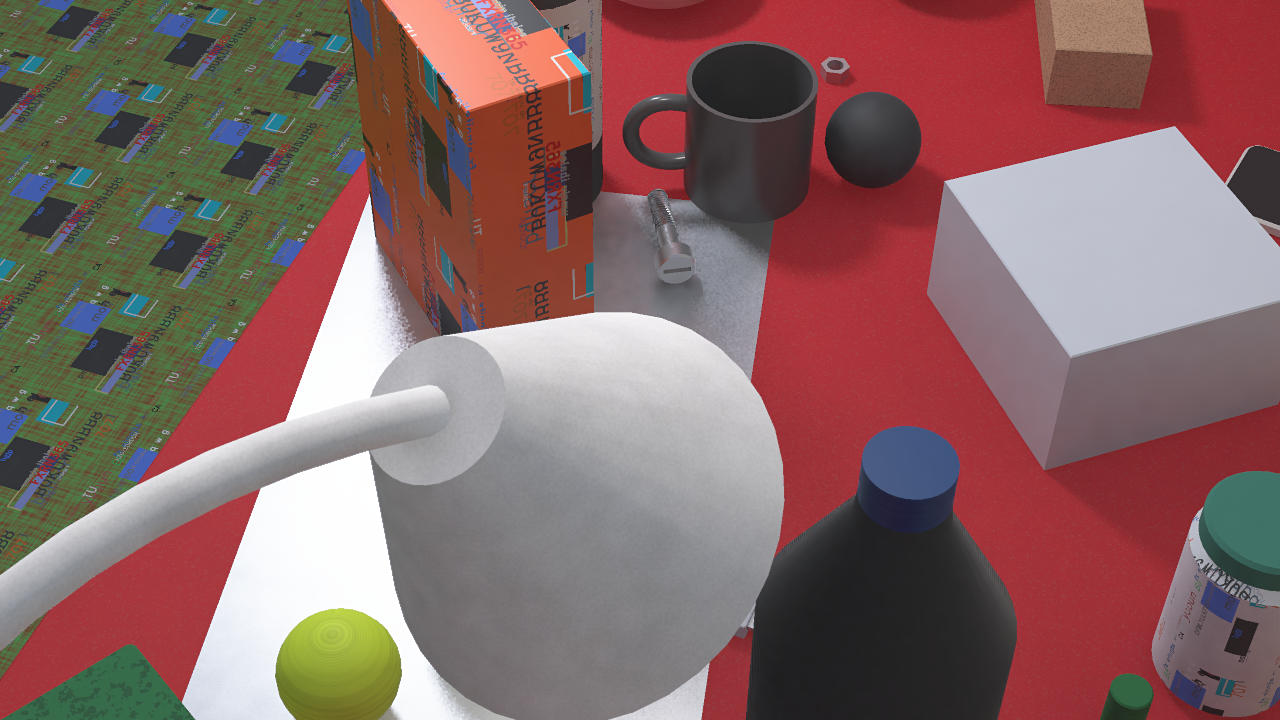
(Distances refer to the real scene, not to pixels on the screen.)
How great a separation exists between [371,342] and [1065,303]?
0.37 metres

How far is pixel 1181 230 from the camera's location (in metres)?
1.01

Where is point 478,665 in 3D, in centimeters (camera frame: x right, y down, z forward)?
(-4.5, 8.5, 53.9)

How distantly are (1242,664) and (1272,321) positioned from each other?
0.20 metres

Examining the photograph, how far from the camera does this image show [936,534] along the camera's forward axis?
0.60 meters

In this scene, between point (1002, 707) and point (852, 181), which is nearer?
point (1002, 707)

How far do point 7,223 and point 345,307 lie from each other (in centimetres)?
150.0

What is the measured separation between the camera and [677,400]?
53.0 cm

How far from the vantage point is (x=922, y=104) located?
1219 mm

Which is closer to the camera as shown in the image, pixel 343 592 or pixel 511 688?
pixel 511 688

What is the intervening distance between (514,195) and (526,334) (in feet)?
1.42

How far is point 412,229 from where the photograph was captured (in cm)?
104.6

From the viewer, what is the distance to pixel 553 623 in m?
0.52

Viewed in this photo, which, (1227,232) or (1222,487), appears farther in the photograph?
(1227,232)

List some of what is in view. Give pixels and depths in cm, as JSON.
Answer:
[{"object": "nut", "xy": [834, 70], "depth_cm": 122.8}, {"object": "ball", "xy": [338, 667], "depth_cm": 85.6}]

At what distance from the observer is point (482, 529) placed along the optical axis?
49.3 centimetres

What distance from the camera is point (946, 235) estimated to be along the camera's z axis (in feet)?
3.46

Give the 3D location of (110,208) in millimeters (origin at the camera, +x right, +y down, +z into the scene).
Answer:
(-670, -192, 2464)
